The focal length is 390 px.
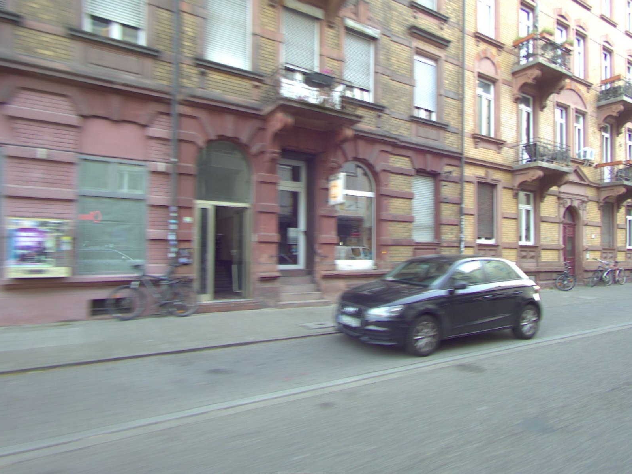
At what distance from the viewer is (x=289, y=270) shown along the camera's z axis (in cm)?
1039

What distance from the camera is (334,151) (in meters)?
10.2

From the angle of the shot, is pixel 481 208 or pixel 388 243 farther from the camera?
pixel 481 208

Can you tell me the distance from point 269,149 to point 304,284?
3381 millimetres

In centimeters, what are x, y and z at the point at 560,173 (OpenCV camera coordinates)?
(932, -233, 1517)

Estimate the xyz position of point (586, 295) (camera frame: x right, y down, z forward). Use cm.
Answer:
(852, 178, 1252)

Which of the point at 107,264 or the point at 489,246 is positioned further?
the point at 489,246

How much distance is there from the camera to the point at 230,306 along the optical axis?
28.4 feet

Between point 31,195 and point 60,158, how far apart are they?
32.3 inches

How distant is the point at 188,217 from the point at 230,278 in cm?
328

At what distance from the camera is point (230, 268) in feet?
38.6

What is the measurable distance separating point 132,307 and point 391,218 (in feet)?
24.2

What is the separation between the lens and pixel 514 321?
689 cm

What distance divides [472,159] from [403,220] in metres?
3.82

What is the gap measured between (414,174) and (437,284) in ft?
24.1

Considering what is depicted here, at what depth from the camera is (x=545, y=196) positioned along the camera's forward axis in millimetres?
16200

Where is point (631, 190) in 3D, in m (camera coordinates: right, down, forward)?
(14.75, -2.05, 18.69)

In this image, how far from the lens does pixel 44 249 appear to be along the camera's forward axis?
675 cm

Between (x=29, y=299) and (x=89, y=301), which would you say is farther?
(x=89, y=301)

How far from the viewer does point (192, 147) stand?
8.41m

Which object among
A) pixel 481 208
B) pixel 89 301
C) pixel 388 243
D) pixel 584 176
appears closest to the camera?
pixel 89 301

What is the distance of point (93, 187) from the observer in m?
7.48

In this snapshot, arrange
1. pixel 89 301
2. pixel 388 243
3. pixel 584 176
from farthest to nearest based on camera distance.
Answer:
1. pixel 584 176
2. pixel 388 243
3. pixel 89 301
